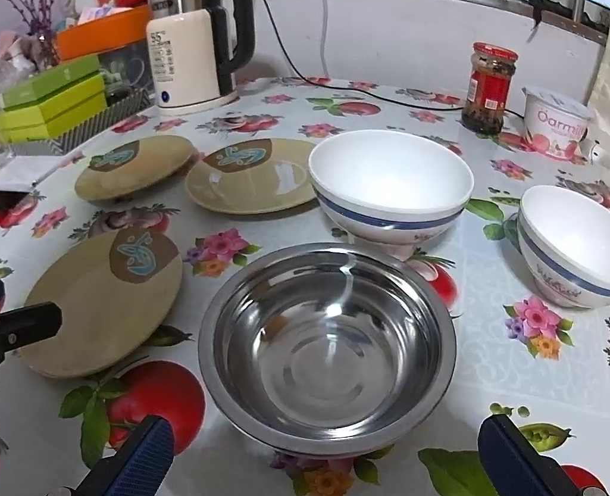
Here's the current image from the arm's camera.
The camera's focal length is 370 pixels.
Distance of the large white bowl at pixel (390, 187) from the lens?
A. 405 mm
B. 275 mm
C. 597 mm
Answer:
B. 275 mm
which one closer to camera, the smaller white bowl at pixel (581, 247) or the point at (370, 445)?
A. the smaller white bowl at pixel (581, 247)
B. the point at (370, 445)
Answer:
B. the point at (370, 445)
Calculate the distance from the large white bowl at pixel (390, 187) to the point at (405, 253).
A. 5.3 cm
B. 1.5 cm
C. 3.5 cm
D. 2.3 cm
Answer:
A. 5.3 cm
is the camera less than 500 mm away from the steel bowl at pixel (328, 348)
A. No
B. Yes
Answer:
B. Yes
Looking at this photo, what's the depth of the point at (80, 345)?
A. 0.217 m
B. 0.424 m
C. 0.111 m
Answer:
A. 0.217 m
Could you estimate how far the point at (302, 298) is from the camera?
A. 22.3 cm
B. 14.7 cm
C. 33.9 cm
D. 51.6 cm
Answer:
A. 22.3 cm
